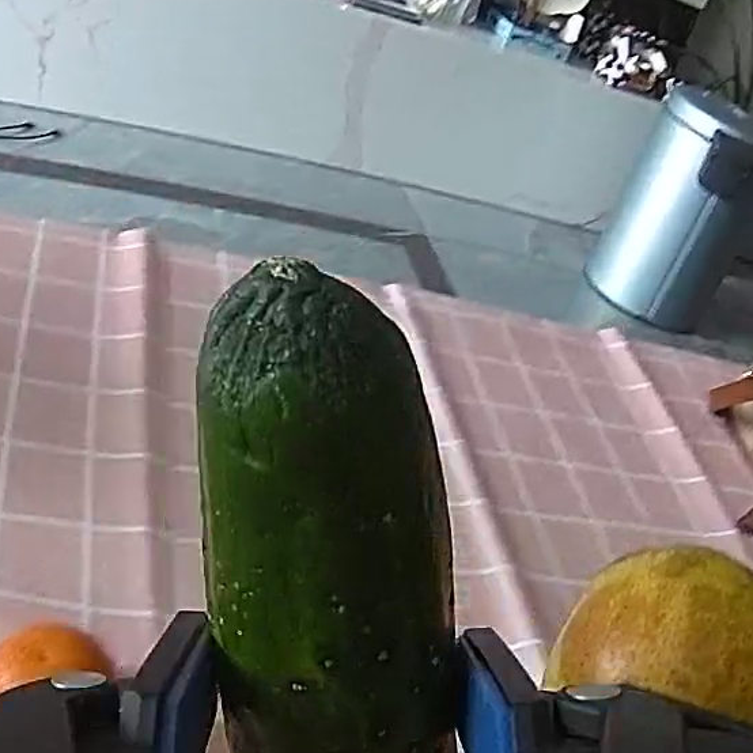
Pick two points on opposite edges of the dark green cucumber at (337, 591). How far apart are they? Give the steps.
Physical size ≈ 3.3 cm
Endpoints: (206, 599), (453, 585)
Size in pixels = sqrt((453 - 206)^2 + (599 - 585)^2) = 247 px
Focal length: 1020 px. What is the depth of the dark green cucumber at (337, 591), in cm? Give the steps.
Distance = focal length * physical size / size in pixels = 1020 * 3.3 / 247 = 13.6 cm
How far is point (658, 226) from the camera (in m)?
1.681
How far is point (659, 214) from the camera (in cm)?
167.1
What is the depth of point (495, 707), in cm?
11.4
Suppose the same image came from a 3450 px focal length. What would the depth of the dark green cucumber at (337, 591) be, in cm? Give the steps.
Distance = focal length * physical size / size in pixels = 3450 * 3.3 / 247 = 46.1 cm
